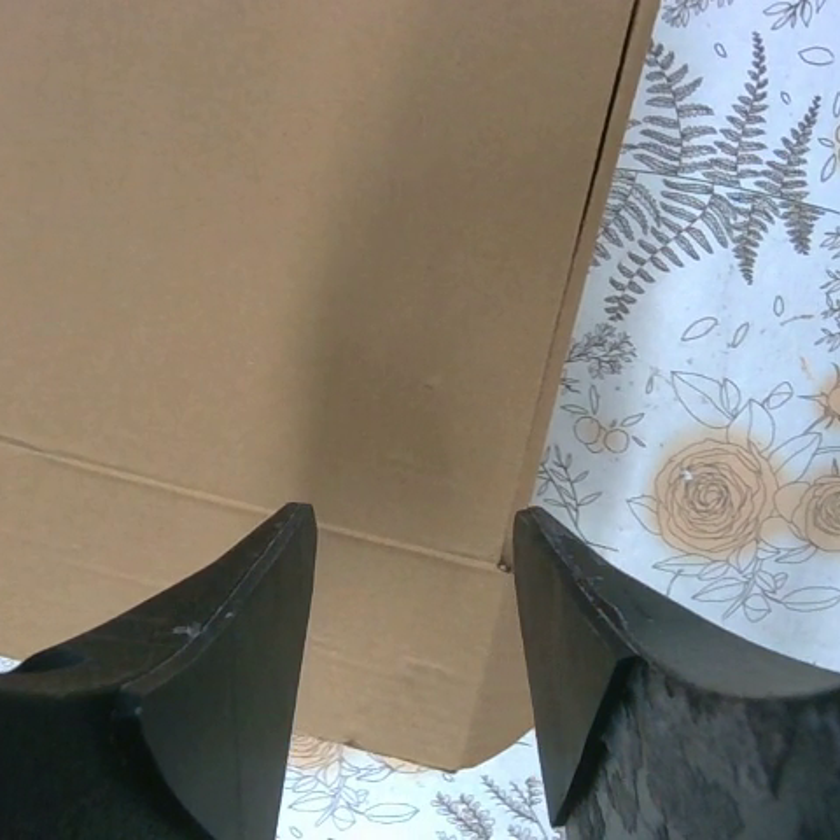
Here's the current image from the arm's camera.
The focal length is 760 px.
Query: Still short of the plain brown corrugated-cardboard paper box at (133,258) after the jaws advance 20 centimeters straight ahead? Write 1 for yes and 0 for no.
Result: 0
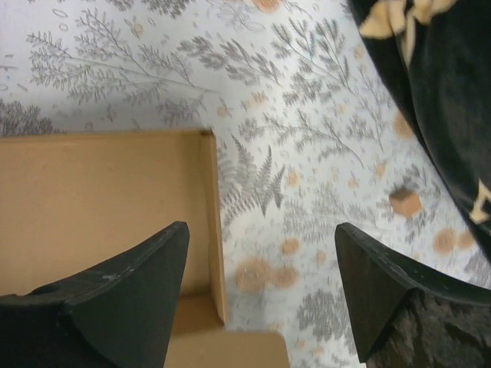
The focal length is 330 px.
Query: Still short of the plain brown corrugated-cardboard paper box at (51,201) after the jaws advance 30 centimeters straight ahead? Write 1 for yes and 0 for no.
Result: 0
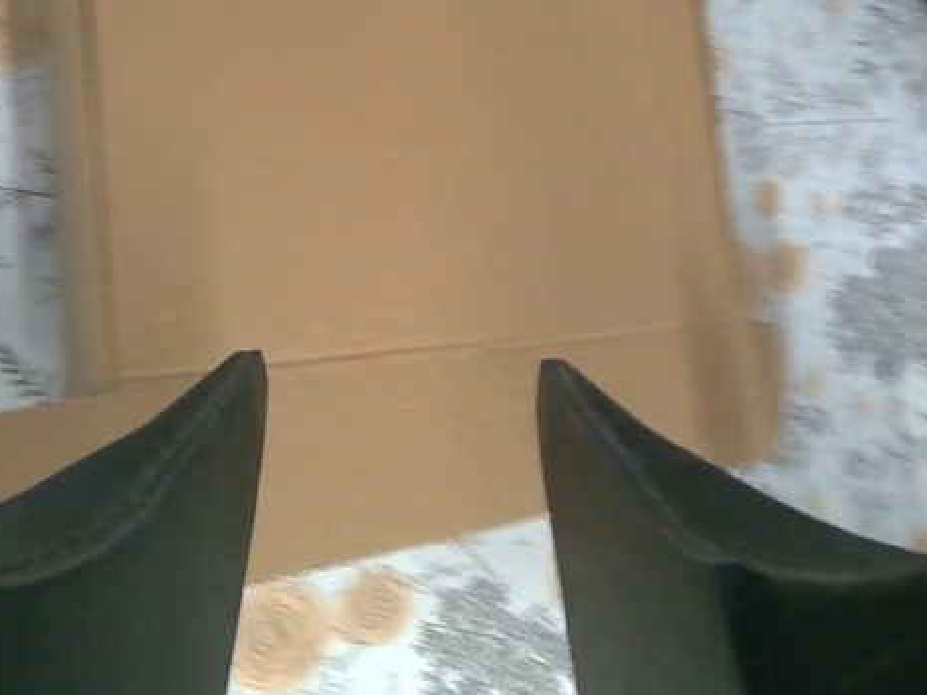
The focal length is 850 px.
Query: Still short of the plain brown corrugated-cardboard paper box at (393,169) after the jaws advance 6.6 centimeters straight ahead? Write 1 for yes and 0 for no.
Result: 1
